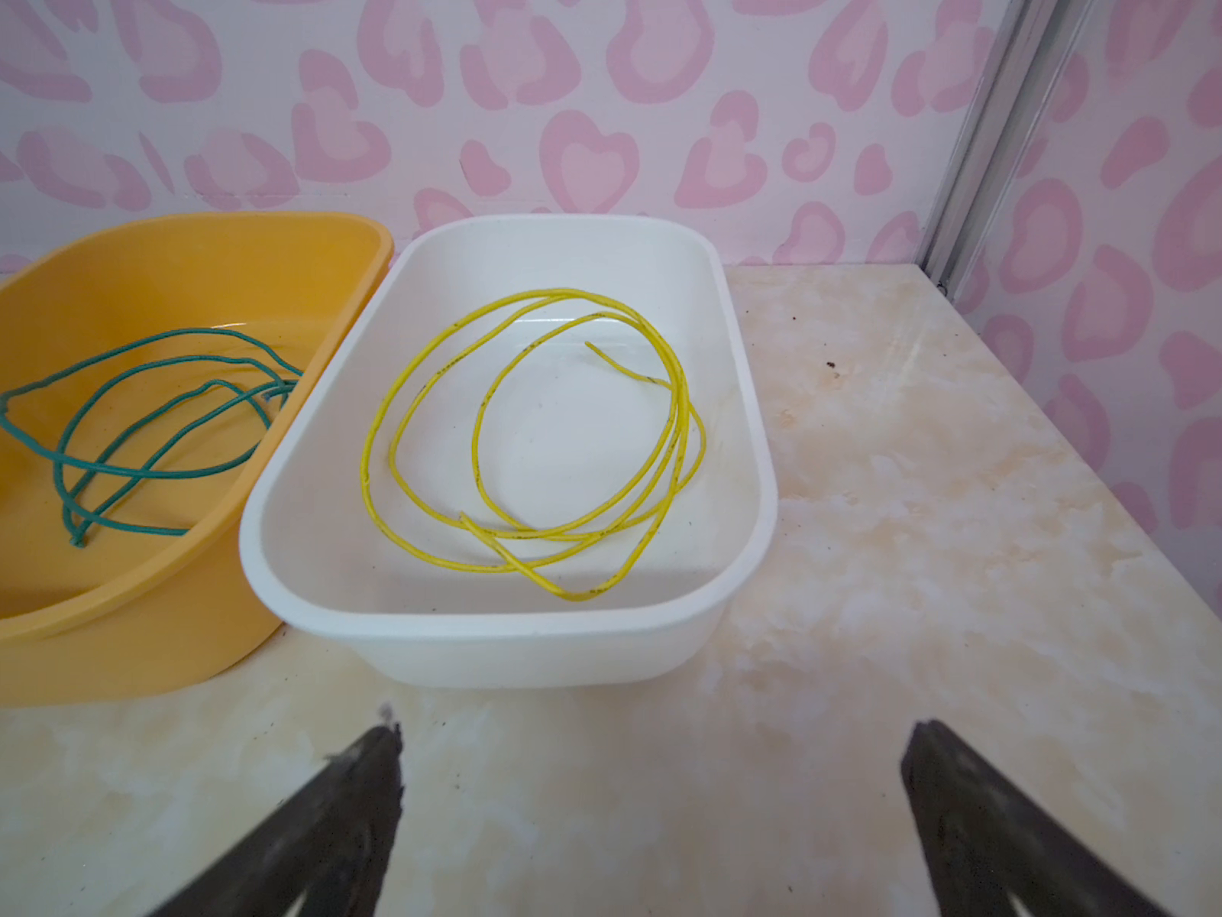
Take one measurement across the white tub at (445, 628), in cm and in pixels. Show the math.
True size: about 16.2 cm
Edges: (276, 451), (767, 451)
Size in the image = 767 - 276 = 491 px
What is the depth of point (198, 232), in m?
0.287
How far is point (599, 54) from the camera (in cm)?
34.3
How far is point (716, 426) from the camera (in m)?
0.237
